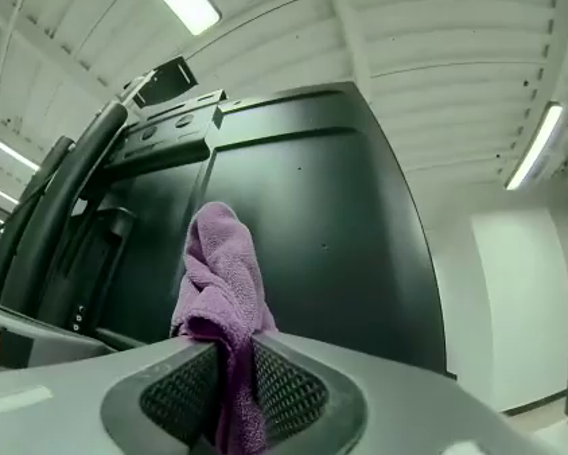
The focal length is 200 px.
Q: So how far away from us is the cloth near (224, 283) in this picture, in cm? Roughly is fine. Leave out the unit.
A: 10
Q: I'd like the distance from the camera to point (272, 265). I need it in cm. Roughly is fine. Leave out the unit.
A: 21
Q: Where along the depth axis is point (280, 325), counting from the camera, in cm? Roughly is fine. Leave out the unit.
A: 16
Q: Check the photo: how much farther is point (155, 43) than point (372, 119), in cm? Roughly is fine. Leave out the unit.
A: 69
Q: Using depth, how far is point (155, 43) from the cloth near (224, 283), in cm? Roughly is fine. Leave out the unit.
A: 190
